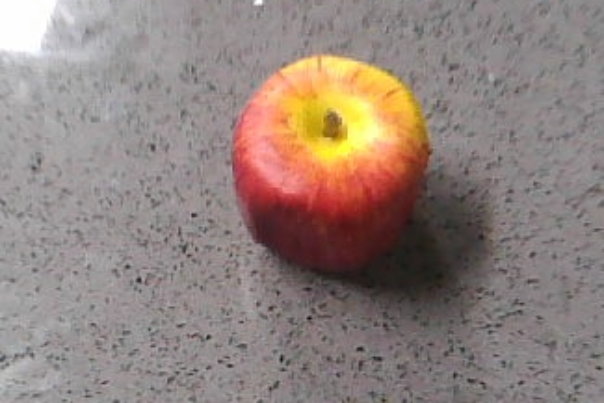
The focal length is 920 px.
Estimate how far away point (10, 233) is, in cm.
35.5
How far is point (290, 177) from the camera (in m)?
0.293
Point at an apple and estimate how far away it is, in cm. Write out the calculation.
Pixel: (331, 136)
Endpoints: (294, 260), (360, 61)
Apparent size = sqrt((360 - 294)^2 + (260 - 61)^2) = 210 px
Actual size ≈ 7.2 cm
Distance = focal length * actual size / apparent size = 920 * 7.2 / 210 = 31.5 cm
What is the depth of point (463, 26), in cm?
40.6
